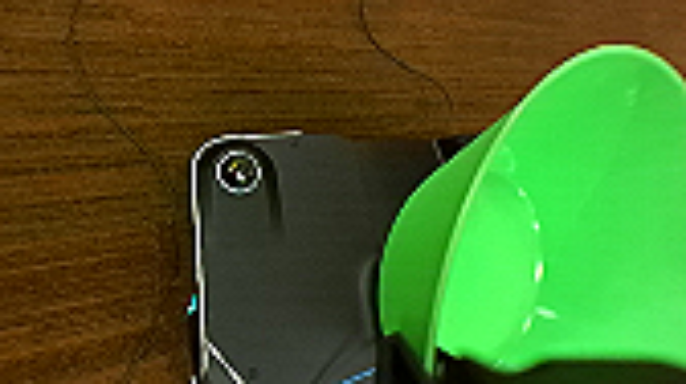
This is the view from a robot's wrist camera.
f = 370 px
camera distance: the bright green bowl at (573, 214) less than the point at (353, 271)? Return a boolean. True
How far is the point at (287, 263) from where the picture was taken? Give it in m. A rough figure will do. 0.46 m.
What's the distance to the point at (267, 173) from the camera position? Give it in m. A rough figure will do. 0.49 m.
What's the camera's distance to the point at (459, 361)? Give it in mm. 99 mm.
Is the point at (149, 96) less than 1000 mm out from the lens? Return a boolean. True
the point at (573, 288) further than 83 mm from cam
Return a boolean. True
